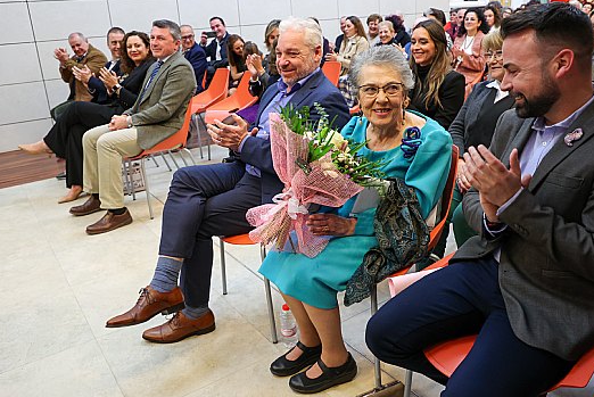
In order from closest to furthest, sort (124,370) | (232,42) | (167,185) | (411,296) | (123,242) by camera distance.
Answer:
(411,296) < (124,370) < (123,242) < (167,185) < (232,42)

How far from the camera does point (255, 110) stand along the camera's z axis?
174 inches

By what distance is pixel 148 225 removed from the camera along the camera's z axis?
408 cm

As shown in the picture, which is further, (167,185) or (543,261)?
(167,185)

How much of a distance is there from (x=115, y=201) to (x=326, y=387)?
2594 mm

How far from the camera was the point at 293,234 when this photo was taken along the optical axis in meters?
2.03

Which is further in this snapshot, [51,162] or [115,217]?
[51,162]

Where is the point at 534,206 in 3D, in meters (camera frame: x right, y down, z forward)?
(0.60, 0.02, 1.29)

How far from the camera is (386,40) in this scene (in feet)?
21.9

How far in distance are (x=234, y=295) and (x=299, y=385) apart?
3.20 feet

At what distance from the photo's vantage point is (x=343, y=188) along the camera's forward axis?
1.73 meters

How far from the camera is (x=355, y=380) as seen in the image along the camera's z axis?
2.16m

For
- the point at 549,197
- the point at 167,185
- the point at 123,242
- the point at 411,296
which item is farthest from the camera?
the point at 167,185

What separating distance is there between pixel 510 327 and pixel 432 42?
2.14 meters

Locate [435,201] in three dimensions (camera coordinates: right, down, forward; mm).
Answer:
(530, 13, 1949)

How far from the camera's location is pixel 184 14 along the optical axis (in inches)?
312

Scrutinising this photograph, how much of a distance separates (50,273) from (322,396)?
7.22 ft

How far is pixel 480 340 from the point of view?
1465 mm

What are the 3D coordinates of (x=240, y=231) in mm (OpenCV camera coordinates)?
(-277, 162, 2536)

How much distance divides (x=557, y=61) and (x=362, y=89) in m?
0.77

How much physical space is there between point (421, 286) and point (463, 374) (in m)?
0.38

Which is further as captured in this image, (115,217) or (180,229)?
(115,217)

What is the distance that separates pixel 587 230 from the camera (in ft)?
4.25
